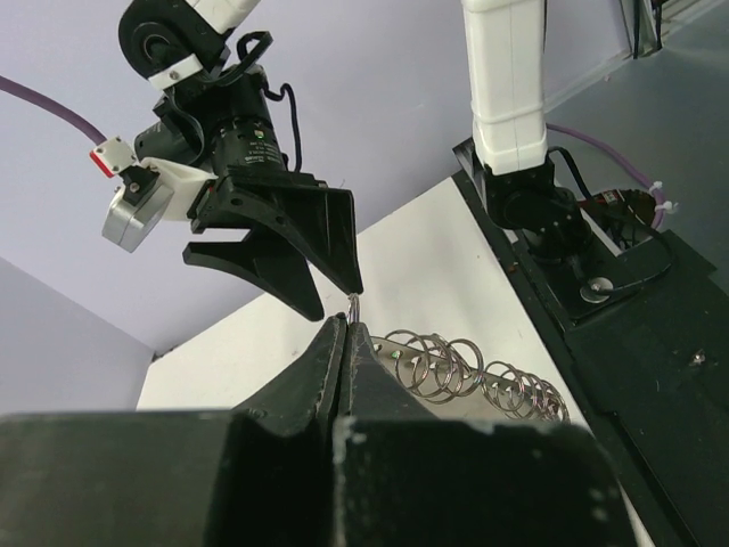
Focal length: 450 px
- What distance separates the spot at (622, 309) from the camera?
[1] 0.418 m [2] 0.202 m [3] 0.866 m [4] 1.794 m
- [1] 0.418 m
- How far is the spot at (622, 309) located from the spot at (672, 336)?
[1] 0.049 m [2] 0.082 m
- [1] 0.049 m
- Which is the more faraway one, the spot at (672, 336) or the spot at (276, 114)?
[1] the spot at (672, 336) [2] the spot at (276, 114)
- [2] the spot at (276, 114)
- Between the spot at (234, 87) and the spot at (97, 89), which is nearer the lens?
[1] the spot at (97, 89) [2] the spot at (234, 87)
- [2] the spot at (234, 87)
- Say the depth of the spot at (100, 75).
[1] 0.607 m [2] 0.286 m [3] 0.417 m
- [1] 0.607 m
